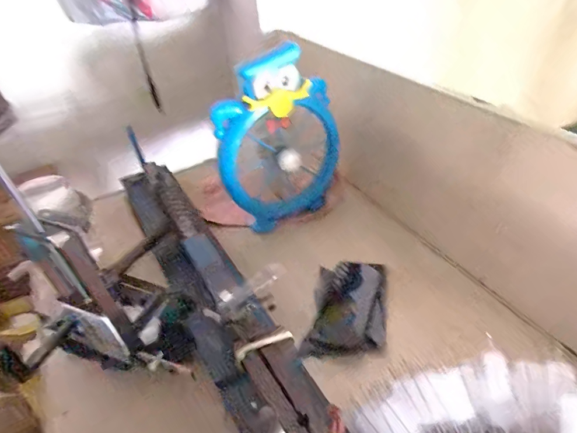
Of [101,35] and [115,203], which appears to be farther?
[101,35]

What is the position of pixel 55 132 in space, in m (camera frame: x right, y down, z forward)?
(-0.664, -0.240, 1.162)

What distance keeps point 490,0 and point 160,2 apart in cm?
136.7

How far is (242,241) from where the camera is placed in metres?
0.763

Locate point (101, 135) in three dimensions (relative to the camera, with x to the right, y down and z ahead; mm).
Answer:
(-568, -247, 1233)

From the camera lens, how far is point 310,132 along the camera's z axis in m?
0.714

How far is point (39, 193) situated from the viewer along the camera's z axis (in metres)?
0.660

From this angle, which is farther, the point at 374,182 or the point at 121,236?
the point at 121,236

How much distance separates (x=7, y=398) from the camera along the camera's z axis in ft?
1.979

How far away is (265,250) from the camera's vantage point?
29.74 inches

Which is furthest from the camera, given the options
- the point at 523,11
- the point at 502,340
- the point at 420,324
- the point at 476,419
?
the point at 523,11

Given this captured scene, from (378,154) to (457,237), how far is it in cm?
20.2

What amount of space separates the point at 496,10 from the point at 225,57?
1195 millimetres

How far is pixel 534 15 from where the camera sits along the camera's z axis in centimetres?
168.4

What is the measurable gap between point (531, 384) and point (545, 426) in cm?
3.6

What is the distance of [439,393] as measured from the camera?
14.48 inches

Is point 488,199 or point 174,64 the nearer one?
point 488,199

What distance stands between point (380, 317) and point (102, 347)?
371 millimetres

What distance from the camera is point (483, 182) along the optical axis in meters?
0.556

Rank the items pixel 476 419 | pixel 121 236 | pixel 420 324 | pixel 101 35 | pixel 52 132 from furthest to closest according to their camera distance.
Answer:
pixel 52 132
pixel 101 35
pixel 121 236
pixel 420 324
pixel 476 419

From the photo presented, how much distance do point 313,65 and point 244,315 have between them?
0.494 metres

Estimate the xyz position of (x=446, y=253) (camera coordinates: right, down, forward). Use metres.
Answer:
(0.258, 0.060, 0.624)

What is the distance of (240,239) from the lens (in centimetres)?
76.4
